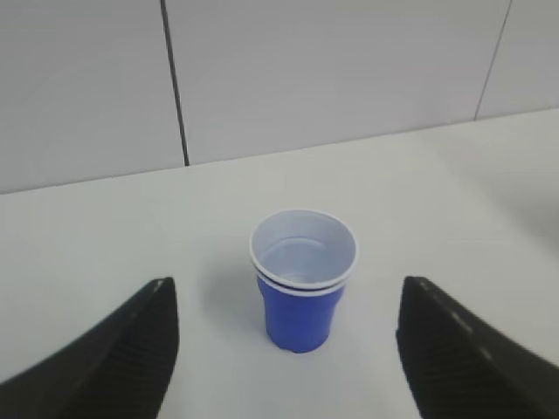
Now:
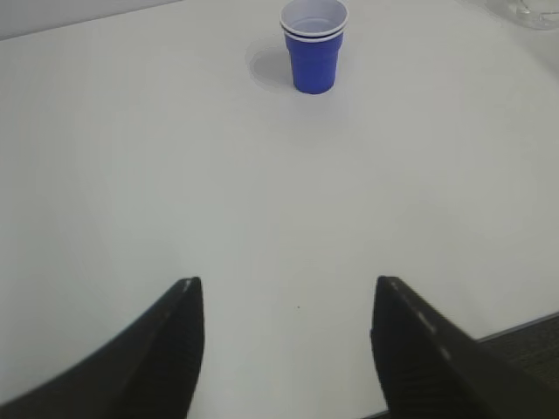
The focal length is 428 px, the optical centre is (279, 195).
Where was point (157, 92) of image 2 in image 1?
[38, 337]
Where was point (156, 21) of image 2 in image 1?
[73, 207]
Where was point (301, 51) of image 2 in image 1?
[282, 302]
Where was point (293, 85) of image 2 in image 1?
[267, 335]
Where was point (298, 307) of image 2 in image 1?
out of view
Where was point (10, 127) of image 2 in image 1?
out of view
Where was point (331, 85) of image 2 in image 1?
[325, 338]
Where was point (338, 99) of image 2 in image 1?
[338, 367]
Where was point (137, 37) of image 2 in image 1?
[37, 231]
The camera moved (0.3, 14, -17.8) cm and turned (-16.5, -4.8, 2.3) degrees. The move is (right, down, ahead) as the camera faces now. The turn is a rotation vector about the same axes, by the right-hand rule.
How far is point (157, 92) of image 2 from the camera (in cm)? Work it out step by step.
In image 1: (38, 337)
Lens distortion: small
With the camera's turn undone = (38, 337) rotated by (16.5, 4.8, -2.3) degrees = (97, 214)
Parallax in y = 214 - 92 = 122 px
Pixels from centre = 214 - 195 = 19 px
Depth = (focal length * move down - pixels from centre * move ahead) / parallax = (428 * 14 - 19 * (-17.8)) / 122 = (5992 - (-338.2)) / 122 = 6330.2 / 122 = 51.9 cm
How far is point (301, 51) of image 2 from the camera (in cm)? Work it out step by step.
In image 1: (282, 302)
Lens distortion: small
With the camera's turn undone = (282, 302) rotated by (16.5, 4.8, -2.3) degrees = (319, 176)
Parallax in y = 176 - 51 = 125 px
Pixels from centre = 176 - 195 = -19 px
Depth = (focal length * move down - pixels from centre * move ahead) / parallax = (428 * 14 - (-19) * (-17.8)) / 125 = (5992 - 338.2) / 125 = 5653.8 / 125 = 45.2 cm
